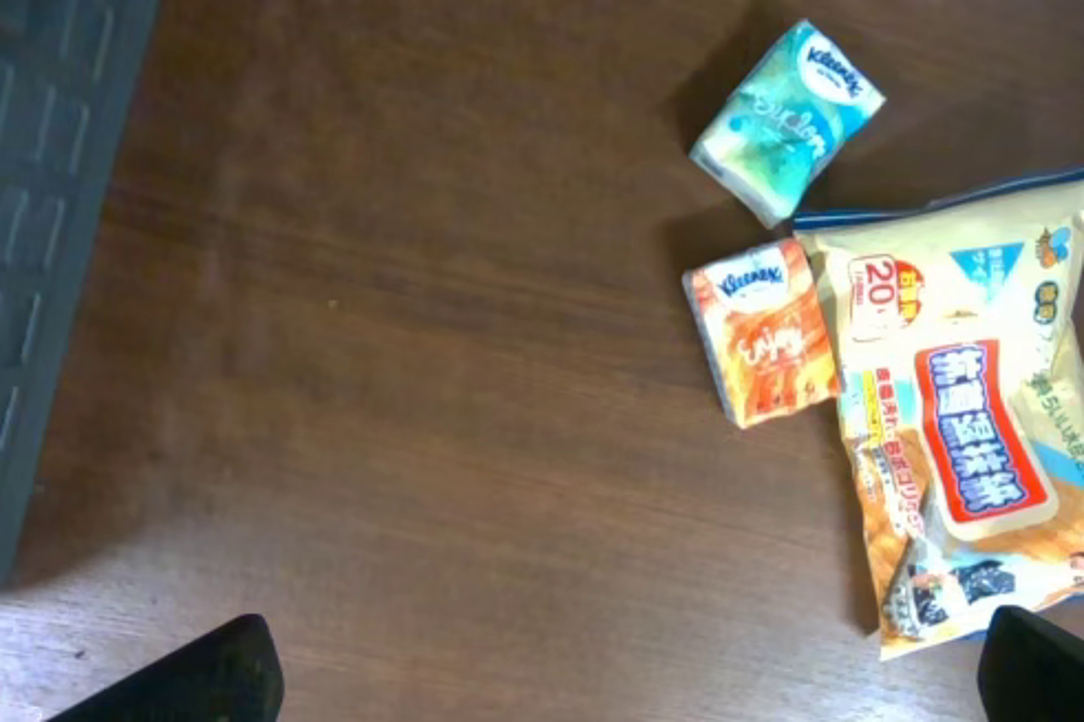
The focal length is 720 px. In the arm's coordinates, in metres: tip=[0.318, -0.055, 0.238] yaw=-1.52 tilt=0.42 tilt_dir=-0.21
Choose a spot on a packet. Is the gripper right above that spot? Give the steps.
Packet: pixel (802, 102)
Spot straight below the gripper: (575, 441)
Gap right in the image ~ 0.098 m
Gap up in the image ~ 0.152 m
Image right, in the arm's axes = (cos(yaw), sin(yaw)) = (cos(-1.52), sin(-1.52)) = (0.051, -0.999)
Image up, in the arm's axes = (-sin(yaw), cos(yaw)) = (0.999, 0.051)
Move = gap right * image right + gap up * image up = 0.098 * (0.051, -0.999) + 0.152 * (0.999, 0.051) = (0.157, -0.090) m
New position = tip + move = (0.318, -0.055) + (0.157, -0.090) = (0.475, -0.145) m
Distance to move = sqrt(0.157**2 + (-0.090)**2) = 0.181 m
Lined up (within 0.02 m)? 0.181 >= 0.02, so no
